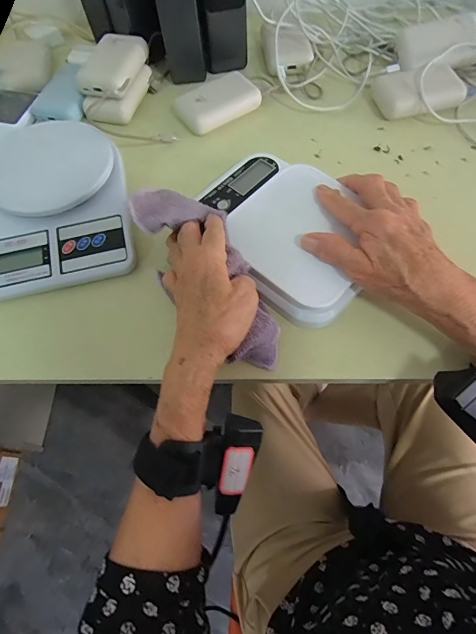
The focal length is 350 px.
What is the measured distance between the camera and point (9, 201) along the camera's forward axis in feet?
1.238

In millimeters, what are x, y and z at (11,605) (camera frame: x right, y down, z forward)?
(-563, 718, 878)

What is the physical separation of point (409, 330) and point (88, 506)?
37.82 inches

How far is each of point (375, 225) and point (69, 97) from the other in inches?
17.26

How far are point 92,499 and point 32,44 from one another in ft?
3.245

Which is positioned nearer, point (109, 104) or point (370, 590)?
point (370, 590)

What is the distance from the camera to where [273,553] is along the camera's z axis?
1.479ft

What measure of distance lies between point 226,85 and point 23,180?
0.272 m

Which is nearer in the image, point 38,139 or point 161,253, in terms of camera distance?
point 161,253

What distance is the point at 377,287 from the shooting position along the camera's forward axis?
0.293m

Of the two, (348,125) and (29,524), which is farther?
(29,524)

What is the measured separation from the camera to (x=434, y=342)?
31.5 centimetres

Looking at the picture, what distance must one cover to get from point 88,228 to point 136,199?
6.9cm

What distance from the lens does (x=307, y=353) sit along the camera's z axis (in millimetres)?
320

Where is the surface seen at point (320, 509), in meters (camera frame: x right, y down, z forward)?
(0.111, 0.260, 0.476)

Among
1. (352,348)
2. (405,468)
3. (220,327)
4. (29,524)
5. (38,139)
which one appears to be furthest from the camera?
(29,524)

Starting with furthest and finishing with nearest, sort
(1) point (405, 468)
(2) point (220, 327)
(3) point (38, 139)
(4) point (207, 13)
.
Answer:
(1) point (405, 468)
(4) point (207, 13)
(3) point (38, 139)
(2) point (220, 327)

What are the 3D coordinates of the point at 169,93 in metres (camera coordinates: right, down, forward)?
(-0.096, -0.313, 0.495)

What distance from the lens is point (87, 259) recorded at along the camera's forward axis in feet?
1.176

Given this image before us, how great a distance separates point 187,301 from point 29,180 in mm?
263

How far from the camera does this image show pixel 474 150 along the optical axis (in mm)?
413

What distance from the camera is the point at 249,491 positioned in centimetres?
48.6

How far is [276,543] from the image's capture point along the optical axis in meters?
0.455
